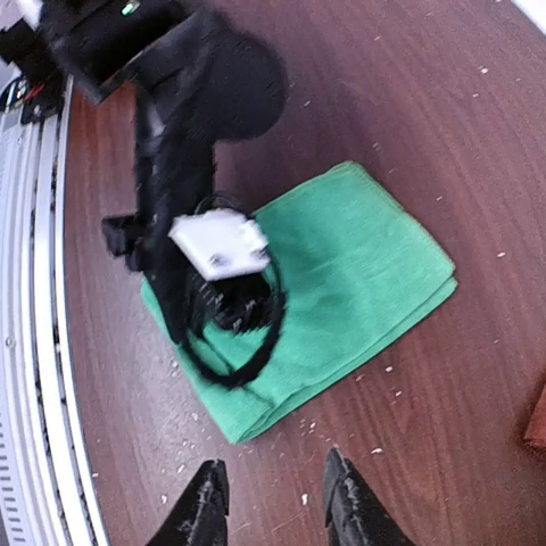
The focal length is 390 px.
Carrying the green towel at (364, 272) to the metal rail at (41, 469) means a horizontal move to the left in the frame.
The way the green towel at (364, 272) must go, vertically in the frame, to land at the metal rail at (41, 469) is down.
